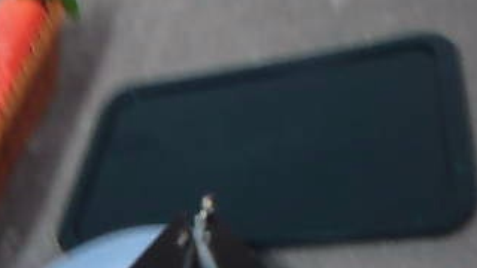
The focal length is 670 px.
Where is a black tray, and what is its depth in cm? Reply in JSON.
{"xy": [340, 146], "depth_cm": 42.7}
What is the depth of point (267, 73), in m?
0.50
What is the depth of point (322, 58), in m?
0.49
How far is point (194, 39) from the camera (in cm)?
56.8
